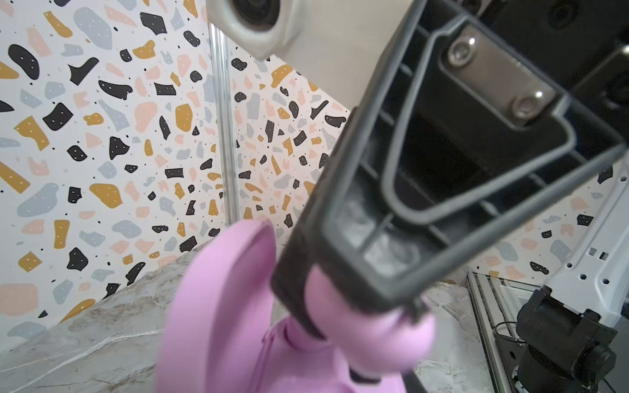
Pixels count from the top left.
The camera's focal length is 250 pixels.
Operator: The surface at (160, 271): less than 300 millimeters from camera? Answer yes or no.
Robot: no
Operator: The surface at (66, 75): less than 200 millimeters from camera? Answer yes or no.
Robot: no
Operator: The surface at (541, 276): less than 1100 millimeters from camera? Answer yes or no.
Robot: yes
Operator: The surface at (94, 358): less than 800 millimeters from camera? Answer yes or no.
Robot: yes
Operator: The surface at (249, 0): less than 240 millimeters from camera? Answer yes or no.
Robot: yes
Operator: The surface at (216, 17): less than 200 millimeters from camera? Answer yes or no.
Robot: yes
